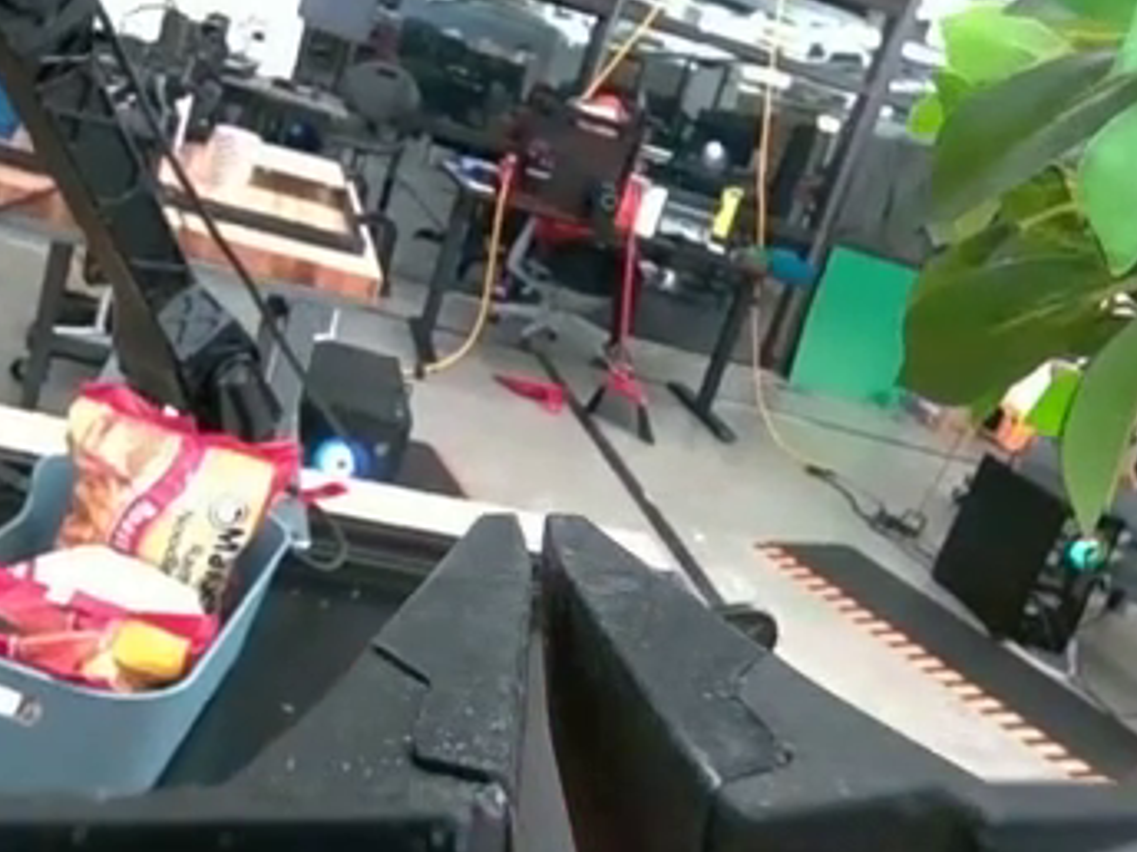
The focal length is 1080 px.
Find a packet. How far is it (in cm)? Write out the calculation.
Position in the image: (180, 483)
Endpoints: (76, 467), (254, 527)
Size in the image = sqrt((254 - 76)^2 + (527 - 467)^2) = 188 px
Actual size ≈ 9.7 cm
Distance from the camera = focal length * actual size / size in the image = 1080 * 9.7 / 188 = 55.7 cm
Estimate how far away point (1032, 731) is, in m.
2.88
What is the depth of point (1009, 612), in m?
3.52
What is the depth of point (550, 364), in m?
4.85
